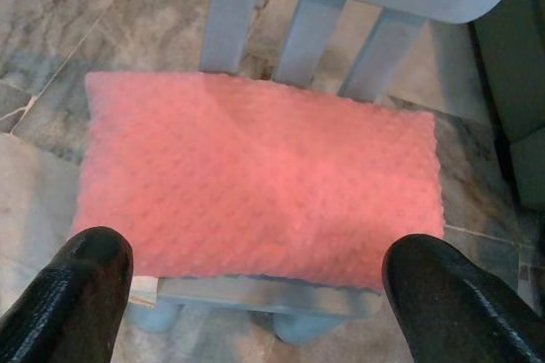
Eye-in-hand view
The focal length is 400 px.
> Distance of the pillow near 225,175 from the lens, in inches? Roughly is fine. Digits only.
15
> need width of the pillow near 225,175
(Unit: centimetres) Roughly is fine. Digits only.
21
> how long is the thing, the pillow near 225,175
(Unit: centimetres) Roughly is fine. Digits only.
37
